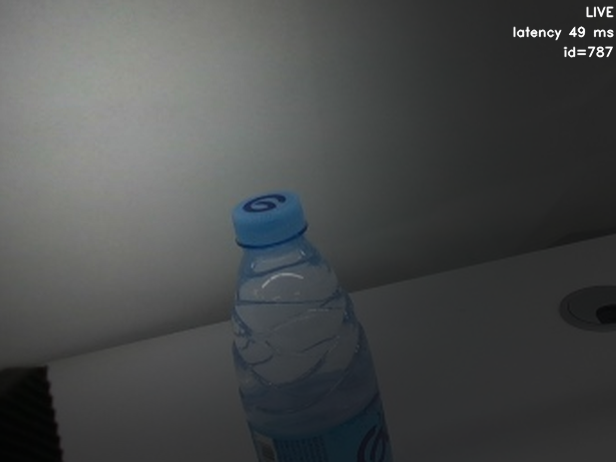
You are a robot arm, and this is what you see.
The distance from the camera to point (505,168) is 65.3 cm.
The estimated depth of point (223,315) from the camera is 66.4 cm.
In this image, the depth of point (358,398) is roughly 38.7 cm.
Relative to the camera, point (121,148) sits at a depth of 59.4 cm.
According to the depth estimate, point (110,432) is 53.3 cm from the camera.
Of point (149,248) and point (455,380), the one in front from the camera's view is point (455,380).
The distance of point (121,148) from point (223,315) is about 16.1 cm.
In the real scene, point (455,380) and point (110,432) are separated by 22.2 cm, point to point.
